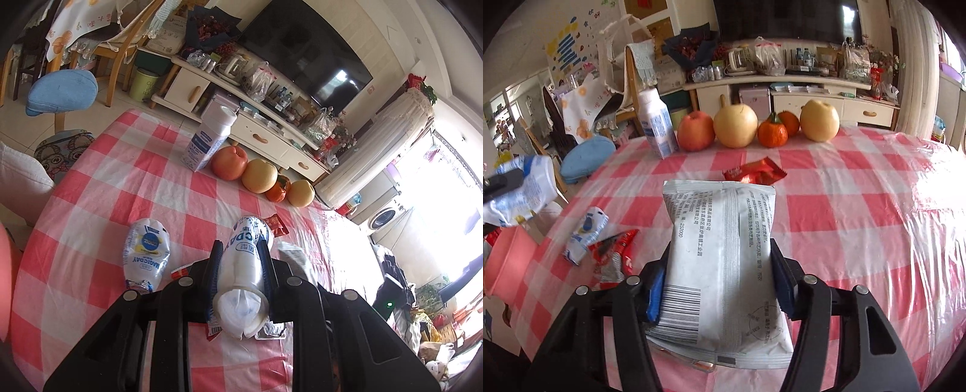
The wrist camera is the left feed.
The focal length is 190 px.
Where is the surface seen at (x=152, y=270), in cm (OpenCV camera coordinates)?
(-9.9, 7.8, 17.7)

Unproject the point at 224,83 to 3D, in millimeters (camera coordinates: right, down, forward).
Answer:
(-129, -814, 1117)

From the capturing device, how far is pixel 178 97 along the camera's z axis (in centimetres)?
114.8

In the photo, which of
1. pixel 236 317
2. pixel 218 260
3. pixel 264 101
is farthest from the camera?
pixel 264 101

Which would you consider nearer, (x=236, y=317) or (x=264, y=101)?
(x=236, y=317)

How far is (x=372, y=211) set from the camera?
6.860 ft

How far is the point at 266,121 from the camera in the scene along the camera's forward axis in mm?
1435

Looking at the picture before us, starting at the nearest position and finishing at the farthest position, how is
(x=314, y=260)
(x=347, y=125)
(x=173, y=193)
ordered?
(x=173, y=193) < (x=314, y=260) < (x=347, y=125)

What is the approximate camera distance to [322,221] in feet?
1.939

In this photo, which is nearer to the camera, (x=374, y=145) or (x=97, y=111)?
(x=97, y=111)

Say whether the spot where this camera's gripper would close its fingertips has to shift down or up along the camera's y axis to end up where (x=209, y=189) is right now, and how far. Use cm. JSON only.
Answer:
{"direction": "up", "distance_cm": 5.4}

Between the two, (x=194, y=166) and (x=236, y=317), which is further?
(x=194, y=166)

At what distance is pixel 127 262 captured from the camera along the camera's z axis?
0.546 feet

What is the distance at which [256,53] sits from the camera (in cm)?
114.7

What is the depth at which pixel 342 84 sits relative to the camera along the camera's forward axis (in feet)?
4.406

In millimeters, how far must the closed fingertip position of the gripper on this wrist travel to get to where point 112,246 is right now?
167

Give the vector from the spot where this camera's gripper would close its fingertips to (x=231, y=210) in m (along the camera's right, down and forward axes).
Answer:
(-0.022, -0.014, 0.225)

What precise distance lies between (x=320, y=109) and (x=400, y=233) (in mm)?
2695

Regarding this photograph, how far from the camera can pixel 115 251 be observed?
17.8 cm

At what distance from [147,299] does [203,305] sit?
2.6 cm

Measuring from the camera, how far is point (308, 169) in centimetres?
177.6

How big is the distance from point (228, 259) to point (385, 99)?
2.428m

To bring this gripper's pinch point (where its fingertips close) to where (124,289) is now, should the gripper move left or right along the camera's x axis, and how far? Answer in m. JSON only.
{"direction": "left", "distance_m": 0.132}

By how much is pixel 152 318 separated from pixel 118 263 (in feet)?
0.517

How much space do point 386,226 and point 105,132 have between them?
149.47 inches

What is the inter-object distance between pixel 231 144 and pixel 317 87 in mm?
973

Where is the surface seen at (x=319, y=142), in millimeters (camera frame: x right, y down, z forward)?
(726, -537, 1581)
